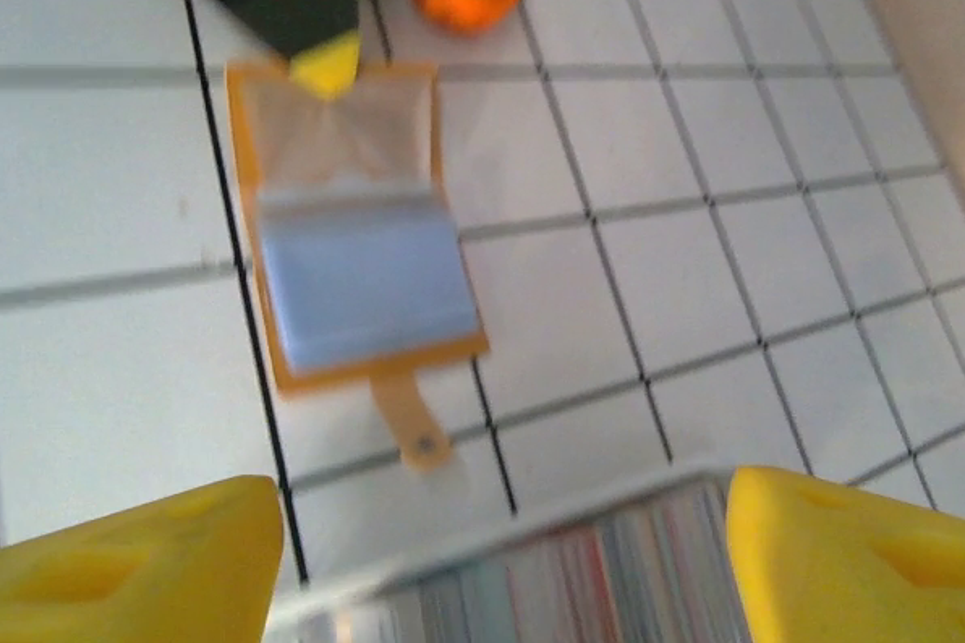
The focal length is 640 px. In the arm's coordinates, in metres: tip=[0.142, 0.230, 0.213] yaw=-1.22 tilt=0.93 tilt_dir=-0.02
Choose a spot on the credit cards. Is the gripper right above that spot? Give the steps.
Credit cards: pixel (583, 583)
Spot straight below the gripper: (284, 518)
Offset right in the image: about 0.108 m
Offset up in the image: about -0.025 m
Image right, in the arm's axes = (cos(yaw), sin(yaw)) = (cos(-1.22), sin(-1.22)) = (0.344, -0.939)
Image up, in the arm's axes = (-sin(yaw), cos(yaw)) = (0.939, 0.344)
Move = offset right * image right + offset up * image up = 0.108 * (0.344, -0.939) + (-0.025) * (0.939, 0.344) = (0.014, -0.110) m
New position = tip + move = (0.142, 0.230) + (0.014, -0.110) = (0.156, 0.120) m
Length of the move = sqrt(0.014^2 + (-0.110)^2) = 0.111 m
Lined up (within 0.02 m)? 0.111 >= 0.02, so no
